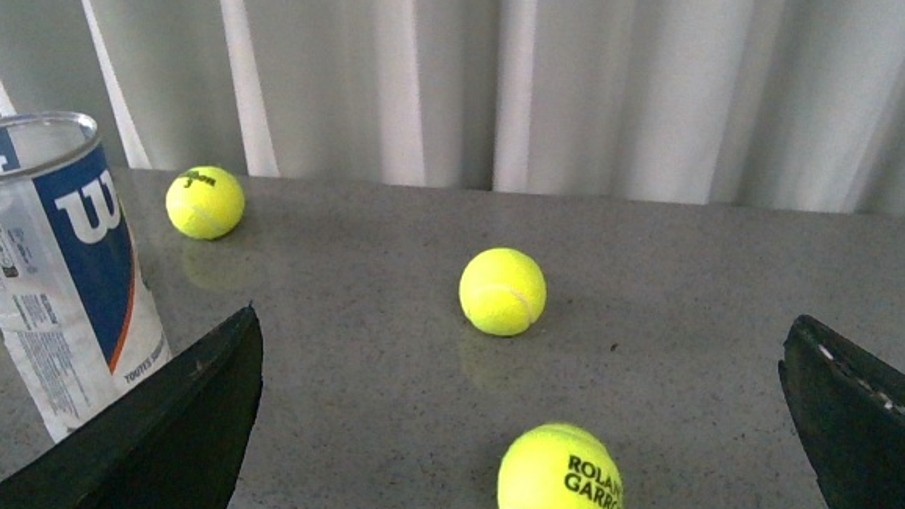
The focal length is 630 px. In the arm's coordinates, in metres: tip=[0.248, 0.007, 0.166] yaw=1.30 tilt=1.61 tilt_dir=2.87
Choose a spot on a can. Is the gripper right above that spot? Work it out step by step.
Can: at (47, 248)
Where the gripper would land: below the image
Offset right in the image ≈ -0.204 m
Offset up in the image ≈ 0.161 m
Image right, in the arm's axes = (cos(yaw), sin(yaw)) = (cos(1.30), sin(1.30)) = (0.267, 0.964)
Image up, in the arm's axes = (-sin(yaw), cos(yaw)) = (-0.964, 0.267)
Move = offset right × image right + offset up × image up = -0.204 × (0.267, 0.964) + 0.161 × (-0.964, 0.267) = (-0.210, -0.154) m
Goal = tip + move = (0.248, 0.007) + (-0.210, -0.154) = (0.038, -0.147) m
Length of the move = √((-0.210)² + (-0.154)²) = 0.260 m
Lined up (within 0.02 m)? 0.260 ≥ 0.02, so no
